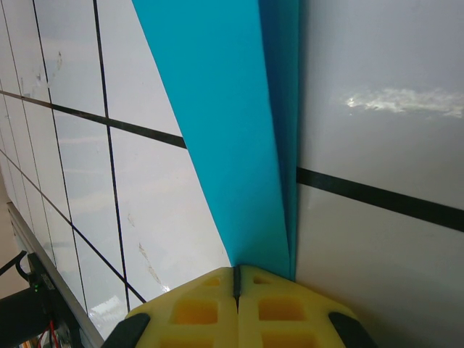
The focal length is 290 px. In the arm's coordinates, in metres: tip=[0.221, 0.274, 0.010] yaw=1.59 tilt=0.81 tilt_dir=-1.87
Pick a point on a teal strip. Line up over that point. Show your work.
Teal strip: at (205, 43)
Going straight down, the gripper lands at: (246, 277)
Gap right in the picture ~ 0.003 m
Gap up in the picture ~ 0.071 m
Picture right, in the arm's axes = (cos(yaw), sin(yaw)) = (cos(1.59), sin(1.59)) = (-0.019, 1.000)
Picture up, in the arm's axes = (-sin(yaw), cos(yaw)) = (-1.000, -0.019)
Move = gap right * picture right + gap up * picture up = 0.003 * (-0.019, 1.000) + 0.071 * (-1.000, -0.019) = (-0.071, 0.002) m
Target = tip + move = (0.221, 0.274) + (-0.071, 0.002) = (0.150, 0.276) m
Length of the move = sqrt((-0.071)**2 + 0.002**2) = 0.071 m
Lined up before the move (within 0.02 m)? 0.071 >= 0.02, so no
